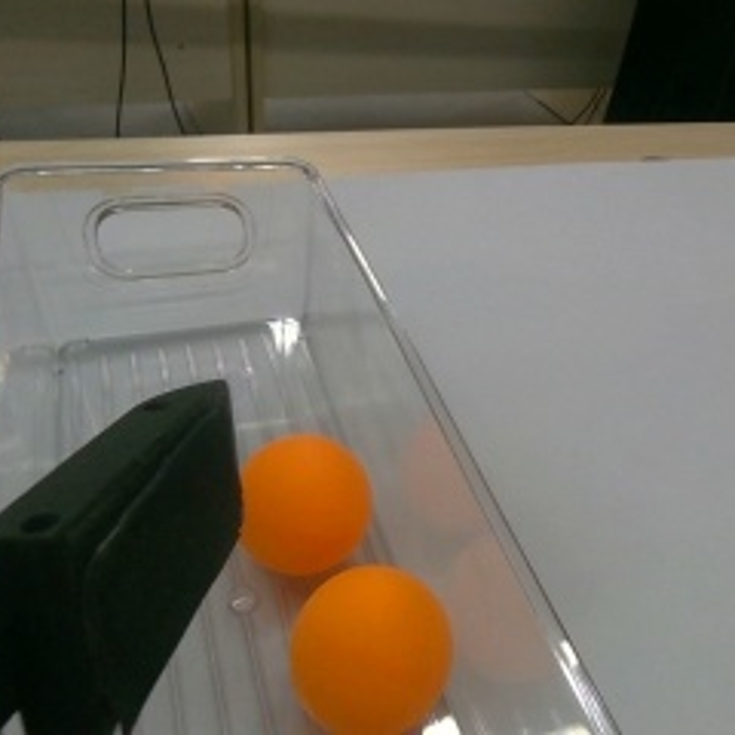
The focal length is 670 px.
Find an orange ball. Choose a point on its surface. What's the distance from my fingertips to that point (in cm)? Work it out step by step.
Where the fingertips would meet: at (519, 411), depth ≈ 11.4 cm
Orange ball: at (307, 491), depth ≈ 18.3 cm
Forward = object depth - fingertip depth = 18.3 - 11.4 = 6.9 cm
Right of the fingertips ≈ -5.2 cm
Down from the fingertips ≈ 2.6 cm
Total distance = sqrt(forward^2 + right^2 + down^2) = sqrt(6.9^2 + (-5.2)^2 + 2.6^2) = 9.0 cm
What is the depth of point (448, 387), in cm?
27.6
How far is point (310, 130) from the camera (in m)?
1.533
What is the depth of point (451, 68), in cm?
157.3
